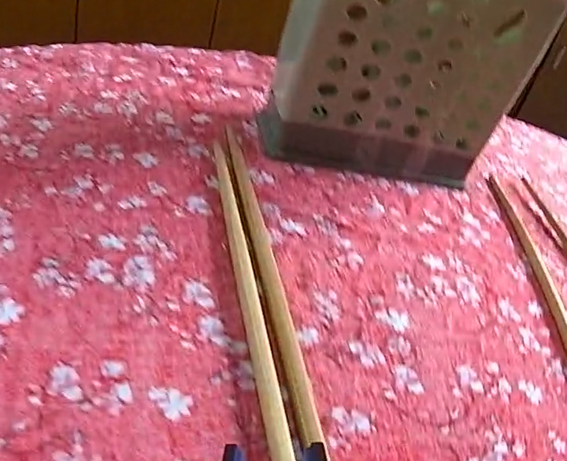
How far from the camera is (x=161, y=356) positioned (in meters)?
0.15

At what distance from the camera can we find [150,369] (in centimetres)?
14.6

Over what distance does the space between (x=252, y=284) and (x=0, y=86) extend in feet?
0.74

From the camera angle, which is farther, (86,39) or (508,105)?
(86,39)

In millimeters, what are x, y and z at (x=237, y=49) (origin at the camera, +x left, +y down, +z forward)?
(131, -545, 1370)

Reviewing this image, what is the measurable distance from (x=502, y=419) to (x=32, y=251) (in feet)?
0.64

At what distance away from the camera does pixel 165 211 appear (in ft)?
0.68

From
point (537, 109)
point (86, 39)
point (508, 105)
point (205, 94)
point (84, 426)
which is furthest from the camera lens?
point (537, 109)

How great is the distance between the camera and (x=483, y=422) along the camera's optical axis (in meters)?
0.16

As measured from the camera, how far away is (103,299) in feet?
0.53

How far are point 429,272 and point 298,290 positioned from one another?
0.07 meters

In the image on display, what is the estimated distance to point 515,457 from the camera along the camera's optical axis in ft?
0.50

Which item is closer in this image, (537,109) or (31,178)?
(31,178)

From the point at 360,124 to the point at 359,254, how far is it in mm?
78

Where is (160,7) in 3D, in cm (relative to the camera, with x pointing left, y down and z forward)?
(32.6, -63.3, 121.6)

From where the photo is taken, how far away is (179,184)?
0.22 metres

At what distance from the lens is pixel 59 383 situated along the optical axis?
0.13m

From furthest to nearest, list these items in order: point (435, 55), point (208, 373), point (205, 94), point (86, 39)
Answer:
point (86, 39)
point (205, 94)
point (435, 55)
point (208, 373)

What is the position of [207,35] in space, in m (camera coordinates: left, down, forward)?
(0.210, -0.572, 1.315)

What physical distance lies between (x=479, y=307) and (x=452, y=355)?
0.04 m

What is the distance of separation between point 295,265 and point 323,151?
8.8 cm

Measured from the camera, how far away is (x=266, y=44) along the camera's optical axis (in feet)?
4.53
